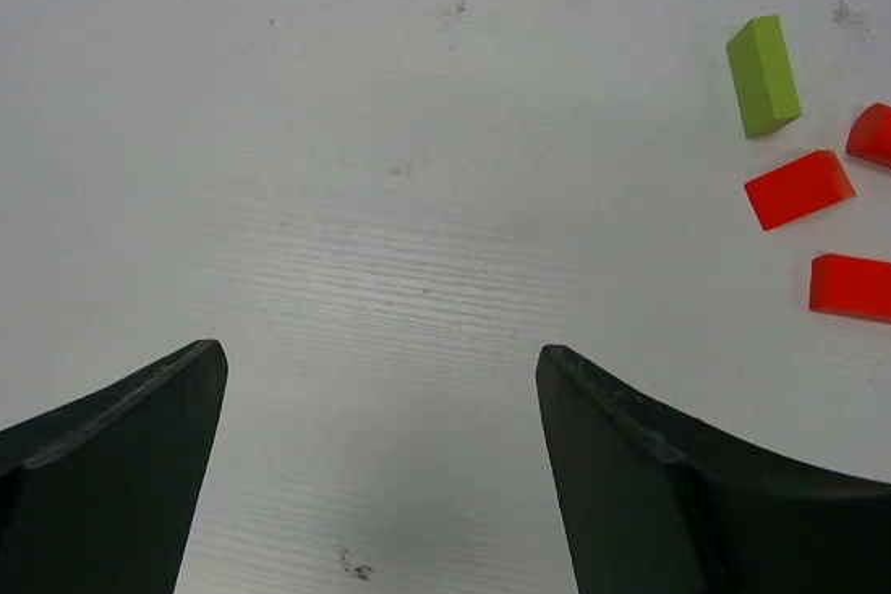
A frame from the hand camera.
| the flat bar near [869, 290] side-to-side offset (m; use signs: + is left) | -0.213 |
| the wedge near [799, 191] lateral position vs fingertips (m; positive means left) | -0.187 |
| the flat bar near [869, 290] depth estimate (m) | 0.280 |
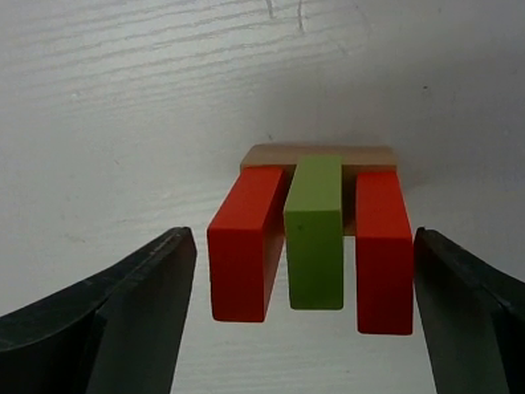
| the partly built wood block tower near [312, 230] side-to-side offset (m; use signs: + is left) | -0.003 |
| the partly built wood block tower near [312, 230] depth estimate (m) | 0.120 |
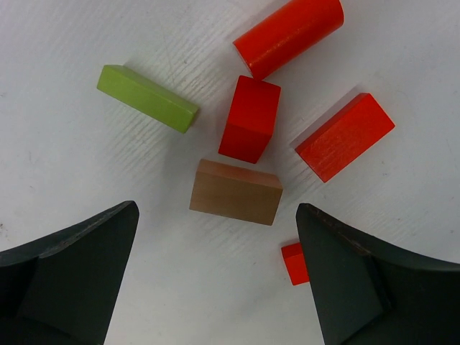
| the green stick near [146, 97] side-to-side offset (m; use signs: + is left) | 0.035 |
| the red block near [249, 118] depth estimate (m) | 0.148 |
